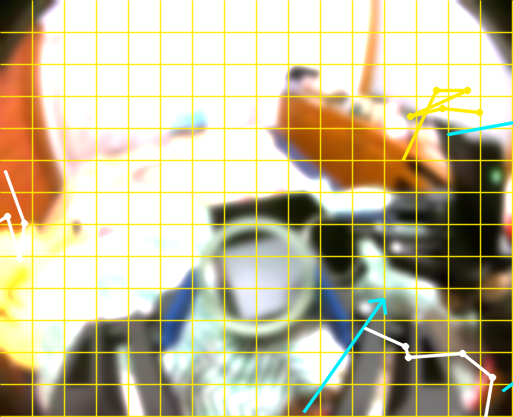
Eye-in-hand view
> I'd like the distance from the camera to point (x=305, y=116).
162.6 cm
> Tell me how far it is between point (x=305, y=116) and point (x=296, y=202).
171.0 cm
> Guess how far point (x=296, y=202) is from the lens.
24.5 cm
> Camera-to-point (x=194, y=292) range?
10.4 cm
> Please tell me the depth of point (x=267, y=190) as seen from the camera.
81.9 cm
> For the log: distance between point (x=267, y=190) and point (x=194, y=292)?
73.7 cm
